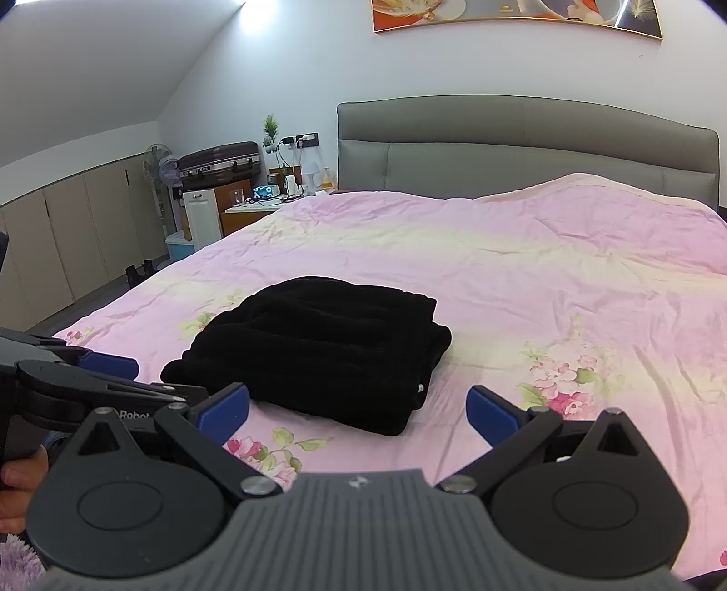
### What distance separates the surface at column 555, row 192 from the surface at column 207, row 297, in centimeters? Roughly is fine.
114 cm

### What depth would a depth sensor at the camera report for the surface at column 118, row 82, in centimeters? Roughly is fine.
157 cm

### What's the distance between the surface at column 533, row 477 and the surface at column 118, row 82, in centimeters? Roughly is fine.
286 cm

